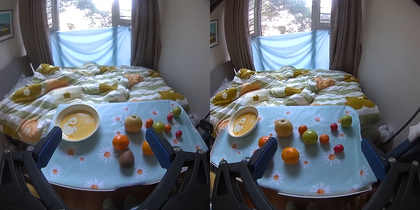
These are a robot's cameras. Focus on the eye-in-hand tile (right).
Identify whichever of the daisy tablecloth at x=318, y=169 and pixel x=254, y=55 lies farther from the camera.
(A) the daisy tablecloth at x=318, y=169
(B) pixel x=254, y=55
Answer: B
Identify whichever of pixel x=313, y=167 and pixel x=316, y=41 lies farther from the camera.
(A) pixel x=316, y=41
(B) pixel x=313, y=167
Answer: A
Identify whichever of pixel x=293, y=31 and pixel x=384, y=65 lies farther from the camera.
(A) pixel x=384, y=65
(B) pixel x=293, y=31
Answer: B
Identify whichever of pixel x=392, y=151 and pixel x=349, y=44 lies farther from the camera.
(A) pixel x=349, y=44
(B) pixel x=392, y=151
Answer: A
